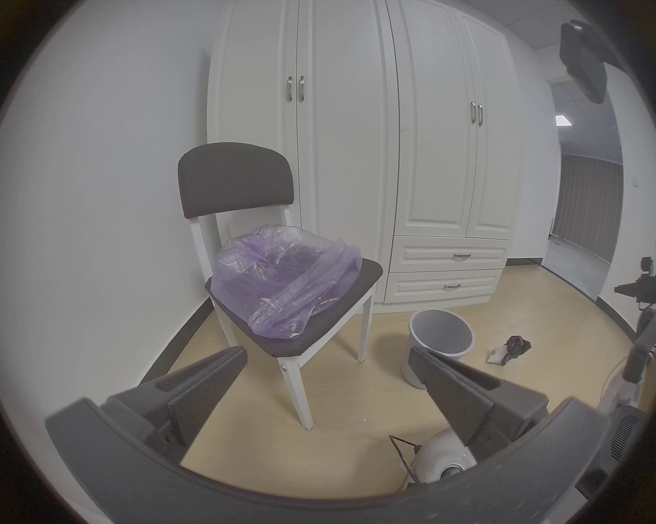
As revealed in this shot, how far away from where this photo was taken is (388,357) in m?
0.674

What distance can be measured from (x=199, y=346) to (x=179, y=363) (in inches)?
5.17

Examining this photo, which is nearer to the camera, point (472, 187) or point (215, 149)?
point (215, 149)

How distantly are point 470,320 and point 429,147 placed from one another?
0.928 meters

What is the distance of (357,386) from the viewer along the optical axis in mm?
562

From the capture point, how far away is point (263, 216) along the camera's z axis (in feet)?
2.308

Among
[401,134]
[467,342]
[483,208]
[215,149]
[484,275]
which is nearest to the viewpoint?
[215,149]

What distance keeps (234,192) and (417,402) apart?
90.2 centimetres

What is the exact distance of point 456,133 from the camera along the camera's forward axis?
54.7 centimetres

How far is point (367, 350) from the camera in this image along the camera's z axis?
28.15 inches

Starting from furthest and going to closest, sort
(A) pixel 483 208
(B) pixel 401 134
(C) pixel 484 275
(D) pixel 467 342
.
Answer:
(C) pixel 484 275
(A) pixel 483 208
(B) pixel 401 134
(D) pixel 467 342

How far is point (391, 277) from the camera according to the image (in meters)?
0.836

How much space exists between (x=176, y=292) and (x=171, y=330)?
7.21 inches

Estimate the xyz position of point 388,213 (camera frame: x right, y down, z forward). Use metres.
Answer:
(0.259, -0.209, 0.707)

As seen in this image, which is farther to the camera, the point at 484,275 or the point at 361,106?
the point at 484,275

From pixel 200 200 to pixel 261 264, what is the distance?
0.779 feet

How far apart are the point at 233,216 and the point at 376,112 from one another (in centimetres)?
73.0

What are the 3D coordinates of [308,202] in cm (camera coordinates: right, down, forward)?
(-7.7, -24.4, 69.3)

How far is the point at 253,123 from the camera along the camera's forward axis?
0.553 m

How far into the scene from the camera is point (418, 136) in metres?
0.569

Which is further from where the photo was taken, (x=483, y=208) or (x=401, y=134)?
(x=483, y=208)

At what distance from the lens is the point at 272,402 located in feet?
1.648

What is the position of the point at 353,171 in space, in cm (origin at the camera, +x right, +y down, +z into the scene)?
(10.3, -35.7, 64.0)
